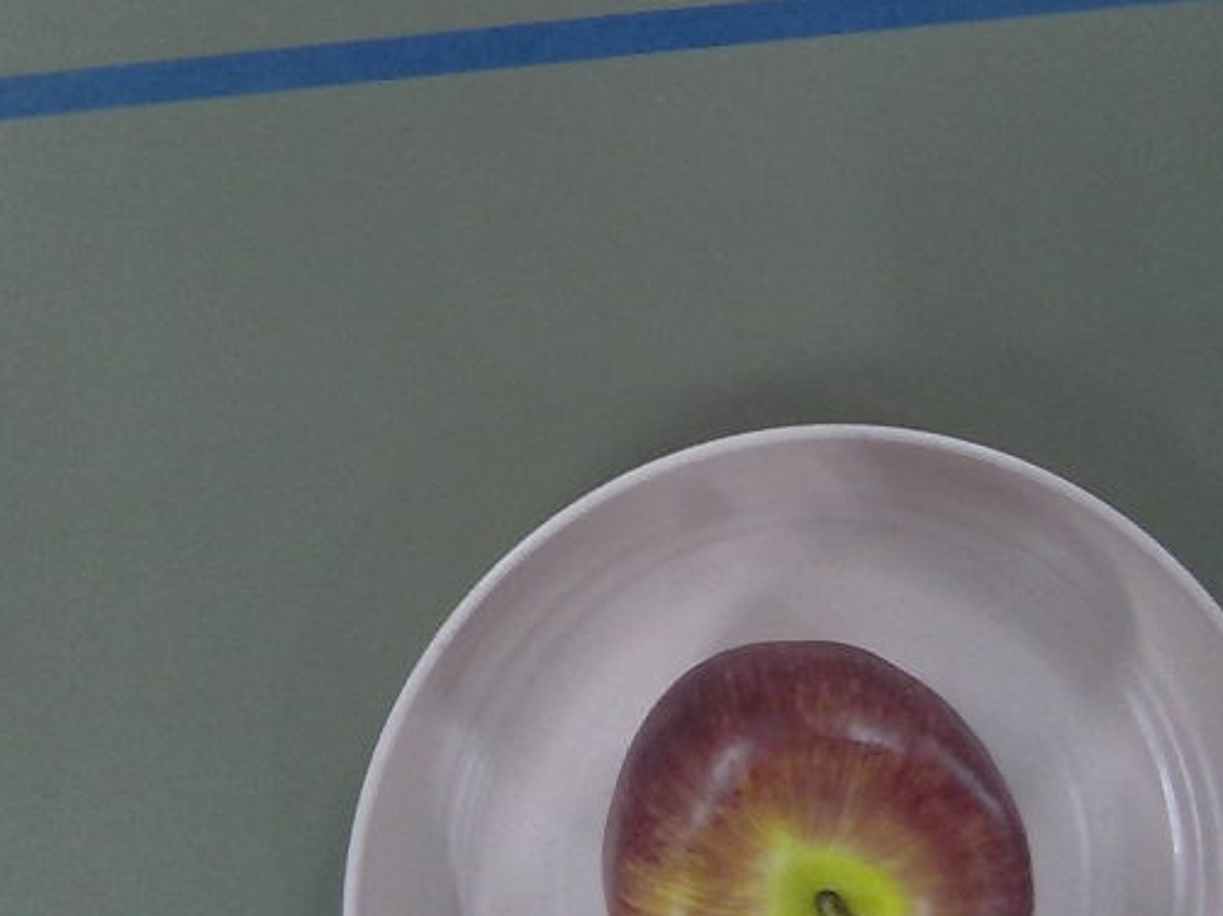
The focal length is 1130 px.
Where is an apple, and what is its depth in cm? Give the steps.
Pixel: (822, 870)
Edge pixels: (605, 834), (1024, 834)
Size in pixels = 1024 − 605 = 419 px
Physical size ≈ 7.3 cm
Depth = focal length × physical size ÷ size in pixels = 1130 × 7.3 ÷ 419 = 19.7 cm
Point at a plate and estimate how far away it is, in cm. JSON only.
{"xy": [1126, 666], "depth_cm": 25.1}
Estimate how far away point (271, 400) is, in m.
0.265
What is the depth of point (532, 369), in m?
0.266
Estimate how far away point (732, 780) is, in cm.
19.2
